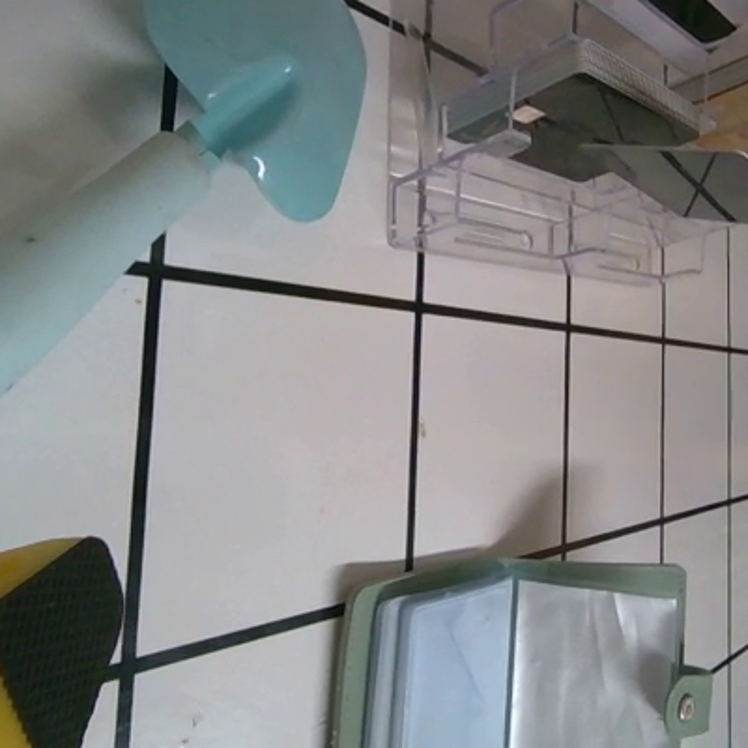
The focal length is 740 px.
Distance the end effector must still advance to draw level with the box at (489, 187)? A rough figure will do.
Approximately 9 in
